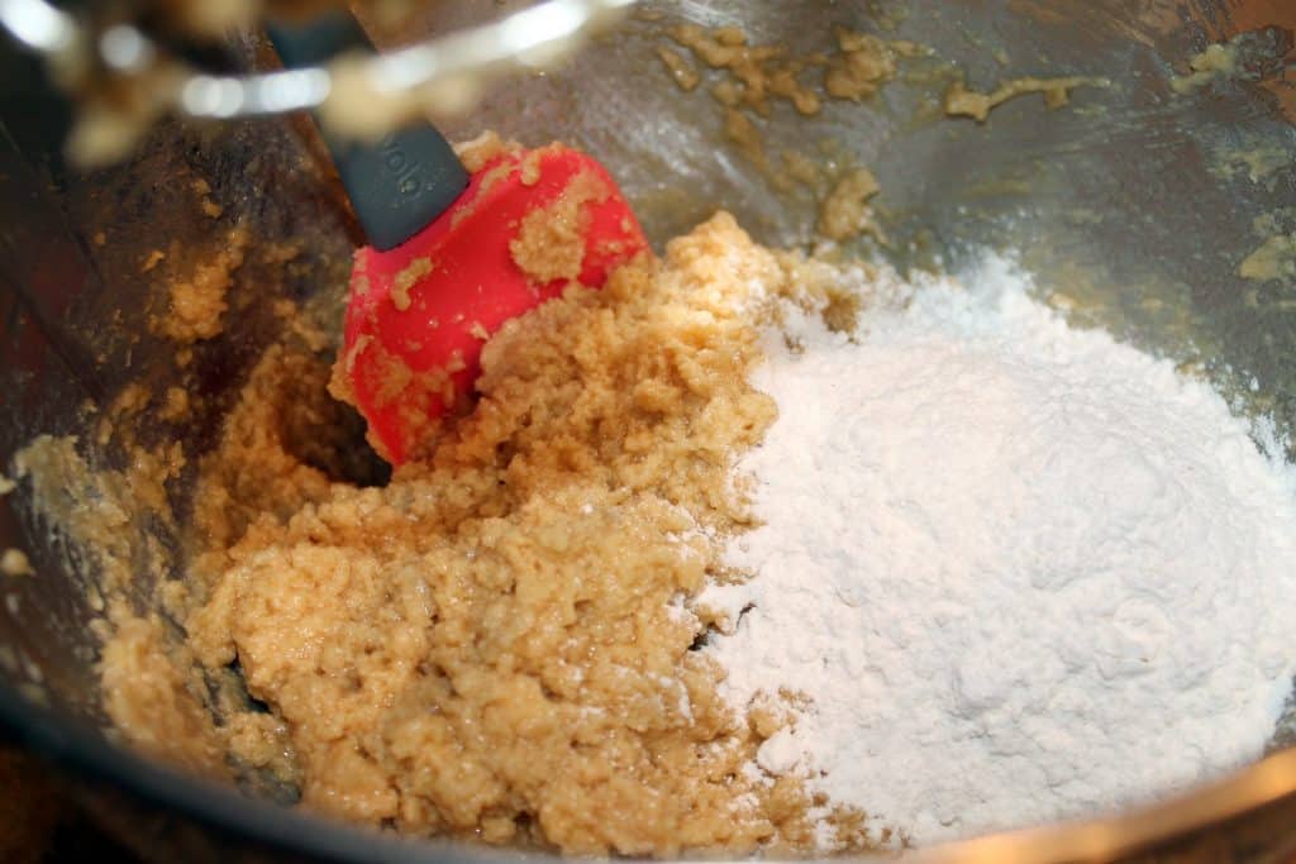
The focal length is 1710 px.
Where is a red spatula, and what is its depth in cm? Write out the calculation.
Location: (452, 254)
Opposite edges: (352, 17), (418, 452)
Size in pixels = √((418 − 352)² + (452 − 17)²) = 440 px
True size ≈ 9.1 cm
Depth = focal length × true size ÷ size in pixels = 1710 × 9.1 ÷ 440 = 35.4 cm
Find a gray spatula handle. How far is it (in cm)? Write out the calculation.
Location: (389, 162)
Opposite edges: (306, 24), (425, 227)
Size in pixels = √((425 − 306)² + (227 − 24)²) = 235 px
True size ≈ 4.7 cm
Depth = focal length × true size ÷ size in pixels = 1710 × 4.7 ÷ 235 = 34.2 cm
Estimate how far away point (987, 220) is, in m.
0.389
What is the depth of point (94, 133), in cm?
30.9
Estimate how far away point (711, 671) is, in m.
0.317
